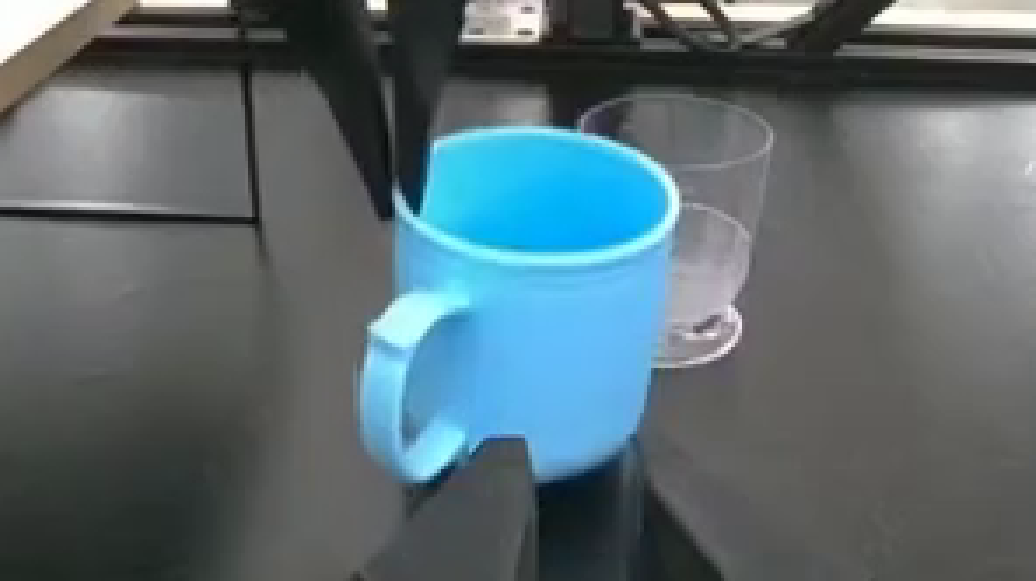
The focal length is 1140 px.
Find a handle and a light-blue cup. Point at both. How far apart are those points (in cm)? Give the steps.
Handle: at (418, 456), depth ~ 32.5 cm
Light-blue cup: at (519, 327), depth ~ 30.8 cm
Difference in the image plane ~ 4.7 cm
Depth difference = 32.5 - 30.8 = 1.7 cm
Total distance = sqrt(difference in the image plane**2 + depth difference**2) = sqrt(4.7**2 + 1.7**2) = 5.0 cm
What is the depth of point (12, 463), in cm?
38.8
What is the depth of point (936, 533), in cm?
35.4
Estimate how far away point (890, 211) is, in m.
0.554
